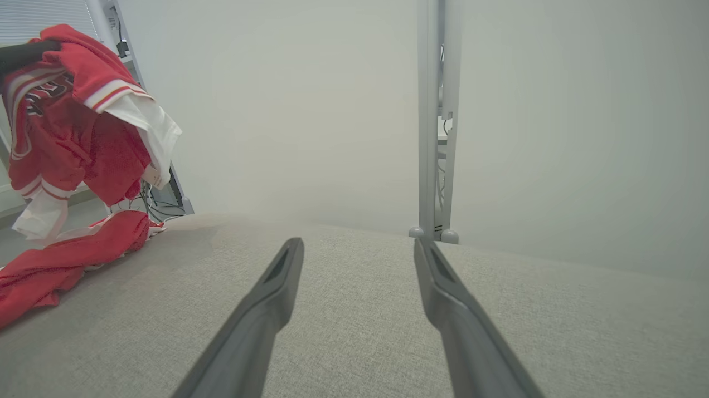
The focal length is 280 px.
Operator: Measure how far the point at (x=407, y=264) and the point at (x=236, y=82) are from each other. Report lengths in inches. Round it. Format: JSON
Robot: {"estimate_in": 27}
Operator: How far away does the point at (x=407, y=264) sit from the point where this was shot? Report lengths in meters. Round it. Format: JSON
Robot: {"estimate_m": 0.32}
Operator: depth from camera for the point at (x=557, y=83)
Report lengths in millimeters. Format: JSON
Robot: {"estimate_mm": 445}
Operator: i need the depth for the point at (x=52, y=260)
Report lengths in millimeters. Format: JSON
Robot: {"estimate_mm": 308}
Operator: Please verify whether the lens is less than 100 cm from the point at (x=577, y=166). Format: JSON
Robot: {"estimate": true}
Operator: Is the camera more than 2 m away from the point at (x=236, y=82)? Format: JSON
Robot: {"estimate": false}
